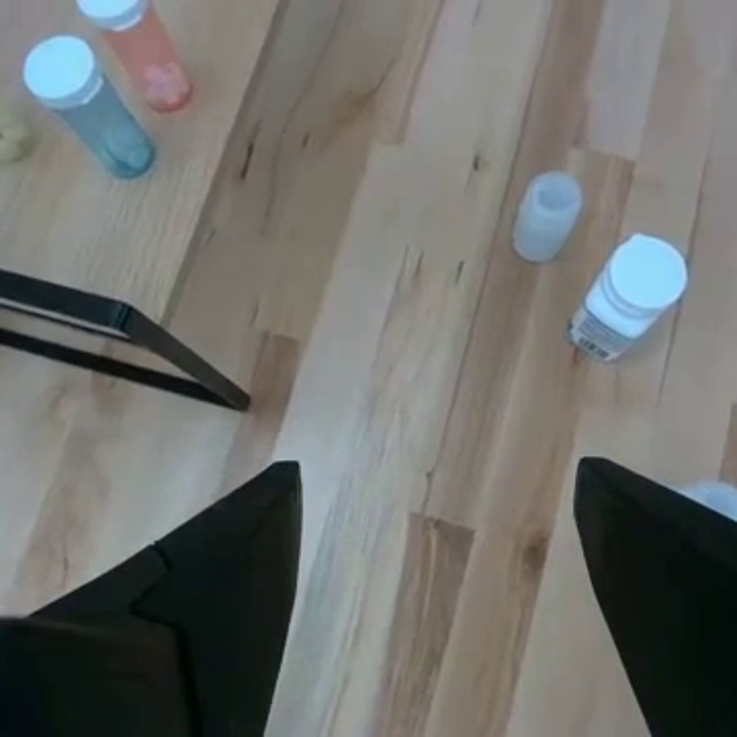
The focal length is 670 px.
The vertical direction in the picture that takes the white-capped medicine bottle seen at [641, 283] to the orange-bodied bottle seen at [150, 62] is up.
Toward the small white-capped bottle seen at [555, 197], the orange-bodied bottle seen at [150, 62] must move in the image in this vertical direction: down.
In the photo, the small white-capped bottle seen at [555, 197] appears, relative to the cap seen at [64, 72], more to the right.
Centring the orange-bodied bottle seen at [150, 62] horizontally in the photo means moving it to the right.
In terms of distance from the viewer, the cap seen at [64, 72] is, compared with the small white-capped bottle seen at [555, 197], closer.
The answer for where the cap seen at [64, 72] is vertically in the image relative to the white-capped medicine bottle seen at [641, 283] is up.
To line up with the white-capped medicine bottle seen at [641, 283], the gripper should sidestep right.
